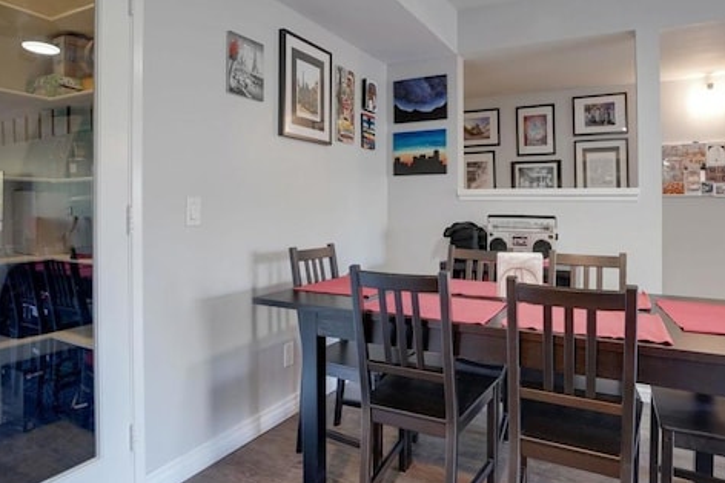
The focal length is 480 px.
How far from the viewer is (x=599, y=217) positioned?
9.73 feet

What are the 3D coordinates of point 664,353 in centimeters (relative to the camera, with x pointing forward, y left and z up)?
(134, -87, -32)

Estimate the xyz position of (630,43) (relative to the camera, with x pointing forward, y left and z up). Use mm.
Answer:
(3073, -1822, 1340)

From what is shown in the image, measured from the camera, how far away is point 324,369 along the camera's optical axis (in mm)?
1932

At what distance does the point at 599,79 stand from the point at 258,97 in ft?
10.3

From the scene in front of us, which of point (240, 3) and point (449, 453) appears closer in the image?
point (449, 453)

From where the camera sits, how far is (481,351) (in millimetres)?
1596

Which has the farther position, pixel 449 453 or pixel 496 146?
pixel 496 146

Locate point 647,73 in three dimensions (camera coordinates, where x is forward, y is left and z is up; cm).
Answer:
(277, -174, 103)

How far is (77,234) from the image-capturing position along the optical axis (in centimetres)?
180

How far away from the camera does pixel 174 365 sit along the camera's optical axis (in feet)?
6.94

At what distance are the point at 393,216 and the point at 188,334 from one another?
193 centimetres

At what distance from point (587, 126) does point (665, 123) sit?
0.65m

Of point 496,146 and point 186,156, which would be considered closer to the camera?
point 186,156

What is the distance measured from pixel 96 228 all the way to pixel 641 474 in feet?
8.09

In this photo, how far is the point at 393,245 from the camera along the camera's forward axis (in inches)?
146

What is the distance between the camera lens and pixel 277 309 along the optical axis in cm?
271

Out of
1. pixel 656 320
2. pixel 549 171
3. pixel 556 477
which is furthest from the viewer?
pixel 549 171

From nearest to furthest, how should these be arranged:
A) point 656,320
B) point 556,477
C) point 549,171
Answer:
point 656,320, point 556,477, point 549,171

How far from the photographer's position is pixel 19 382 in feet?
5.59

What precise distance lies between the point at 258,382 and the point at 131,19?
5.86ft

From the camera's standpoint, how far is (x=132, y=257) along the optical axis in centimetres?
192

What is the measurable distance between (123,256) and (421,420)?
1.26 meters
